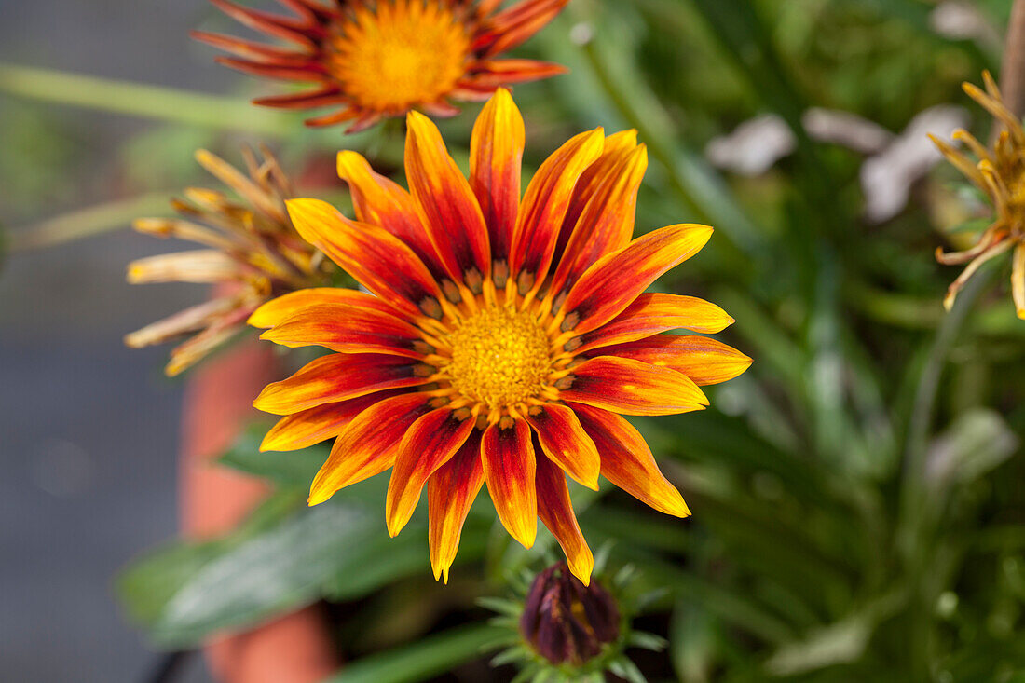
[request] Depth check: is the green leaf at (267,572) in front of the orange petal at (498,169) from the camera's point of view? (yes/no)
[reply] no
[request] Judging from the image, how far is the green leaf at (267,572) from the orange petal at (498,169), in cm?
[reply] 9.9 cm or so.
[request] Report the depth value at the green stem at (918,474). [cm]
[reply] I'd estimate 26.1 cm.
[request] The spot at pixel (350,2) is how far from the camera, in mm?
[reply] That's 227 mm.
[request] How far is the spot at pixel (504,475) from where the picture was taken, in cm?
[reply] It's about 17.6 cm away.
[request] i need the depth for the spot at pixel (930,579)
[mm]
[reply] Its depth is about 268 mm.
